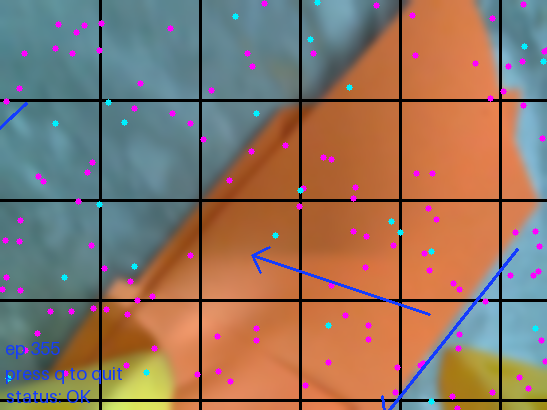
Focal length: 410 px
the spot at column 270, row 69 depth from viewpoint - 8.7 cm
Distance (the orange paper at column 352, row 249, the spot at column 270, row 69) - 5.0 cm
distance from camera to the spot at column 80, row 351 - 8.2 cm
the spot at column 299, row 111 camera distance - 9.1 cm
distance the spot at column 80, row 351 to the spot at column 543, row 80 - 15.6 cm
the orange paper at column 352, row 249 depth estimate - 10.7 cm
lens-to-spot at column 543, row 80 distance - 13.2 cm
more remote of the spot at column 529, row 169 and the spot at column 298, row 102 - the spot at column 529, row 169
